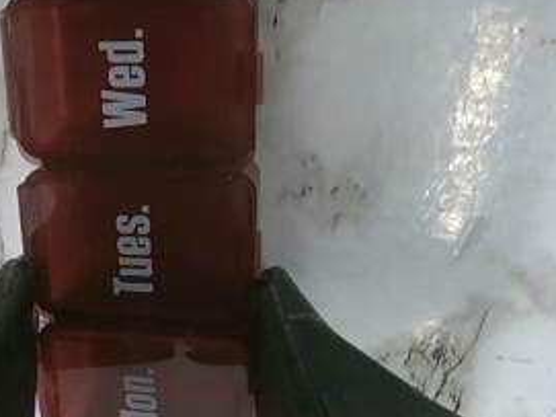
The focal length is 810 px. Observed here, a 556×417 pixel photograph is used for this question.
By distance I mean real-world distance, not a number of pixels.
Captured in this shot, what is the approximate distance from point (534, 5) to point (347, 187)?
45 millimetres

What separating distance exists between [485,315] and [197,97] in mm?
77

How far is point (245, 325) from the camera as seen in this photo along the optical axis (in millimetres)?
134

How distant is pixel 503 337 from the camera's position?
16.5cm

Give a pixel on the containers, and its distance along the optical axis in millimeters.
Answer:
[136,79], 119 millimeters

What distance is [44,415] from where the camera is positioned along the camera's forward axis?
0.119m

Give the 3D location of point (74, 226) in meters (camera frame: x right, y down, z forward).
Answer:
(-0.033, 0.003, 0.129)

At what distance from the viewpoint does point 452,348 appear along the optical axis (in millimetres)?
165

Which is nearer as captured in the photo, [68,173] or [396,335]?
[68,173]

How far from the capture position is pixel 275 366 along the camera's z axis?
0.096 m

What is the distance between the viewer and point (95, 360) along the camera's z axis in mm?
136

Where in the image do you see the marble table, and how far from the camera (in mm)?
(552,87), 145 mm

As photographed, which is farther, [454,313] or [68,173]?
[454,313]

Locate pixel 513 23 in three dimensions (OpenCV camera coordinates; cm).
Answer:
(4.0, -3.2, 14.1)

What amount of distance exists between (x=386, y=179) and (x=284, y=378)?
0.222ft

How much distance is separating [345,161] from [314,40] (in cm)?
2.3

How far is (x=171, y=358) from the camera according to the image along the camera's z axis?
0.135m

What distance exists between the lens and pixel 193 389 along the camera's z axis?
0.137 m
